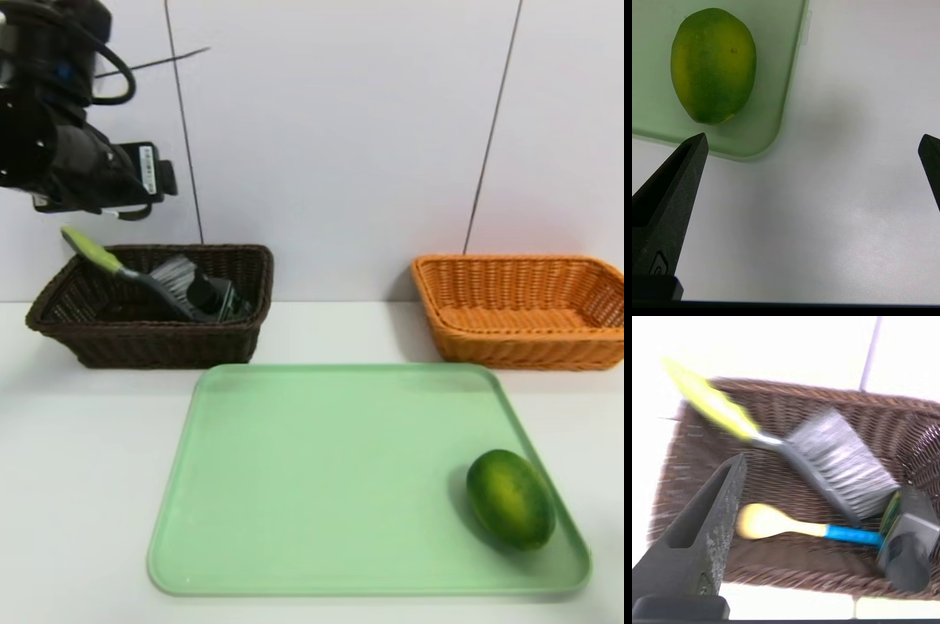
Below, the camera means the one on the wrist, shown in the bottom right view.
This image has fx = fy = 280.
How far into the scene is the blue-handled spoon located at [787, 526], counting from the camera? Roughly is fine. Use a full sentence.
The z-distance from the camera to the blue-handled spoon located at [787, 526] is 33 cm.
whats closer to the camera the point at [885, 375] or the point at [857, 590]
Use a full sentence.
Between the point at [885, 375] and the point at [857, 590], the one more in the foreground is the point at [857, 590].
I need to know which is nearer the camera, the point at [861, 506] or the point at [776, 576]. Use a full sentence.
In the depth comparison of the point at [861, 506] and the point at [776, 576], the closer one is the point at [776, 576].
Quick one: depth of the point at [757, 360]? Roughly is fine. Use a full sentence.
The point at [757, 360] lies at roughly 28 cm from the camera.
Where along the depth axis is the point at [800, 327], counting from the camera? Roughly is fine. Use a full sentence.
The distance from the camera to the point at [800, 327] comes out to 23 cm.
Measure the point at [922, 376] to the blue-handled spoon located at [787, 526], straight line. Roughly is fine. Use a full sentence.
The distance separating the point at [922, 376] and the blue-handled spoon located at [787, 526] is roughly 22 cm.
Checking: how far is the grey brush located at [843, 458] from my camera right now? Roughly is fine. Use a full sentence.
The picture puts the grey brush located at [843, 458] at a depth of 29 cm.
